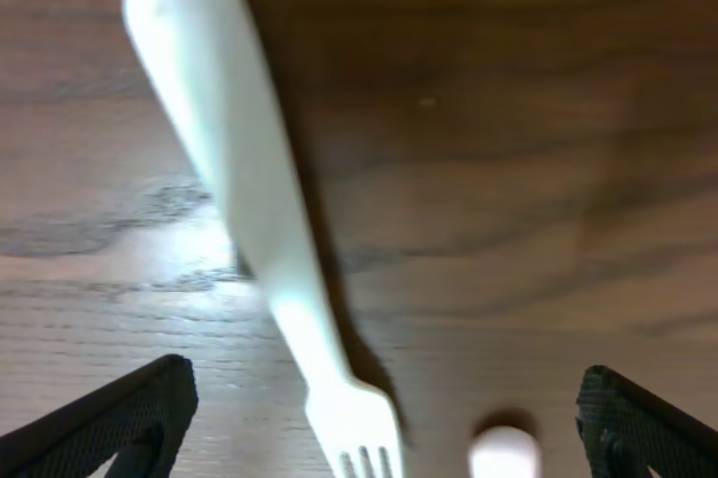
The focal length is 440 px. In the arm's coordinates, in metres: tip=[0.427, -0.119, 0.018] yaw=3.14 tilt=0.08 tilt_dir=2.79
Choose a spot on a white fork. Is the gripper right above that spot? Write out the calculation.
White fork: pixel (192, 31)
Going straight down, the gripper lands at: (375, 316)
Offset right in the image ~ -0.035 m
Offset up in the image ~ 0.071 m
Image right, in the arm's axes = (cos(yaw), sin(yaw)) = (cos(3.14), sin(3.14)) = (-1.000, 0.002)
Image up, in the arm's axes = (-sin(yaw), cos(yaw)) = (-0.002, -1.000)
Move = offset right * image right + offset up * image up = -0.035 * (-1.000, 0.002) + 0.071 * (-0.002, -1.000) = (0.035, -0.071) m
Target = tip + move = (0.427, -0.119) + (0.035, -0.071) = (0.462, -0.190) m
Distance to move = sqrt(0.035**2 + (-0.071)**2) = 0.079 m
Lined up (within 0.02 m)? 0.079 >= 0.02, so no
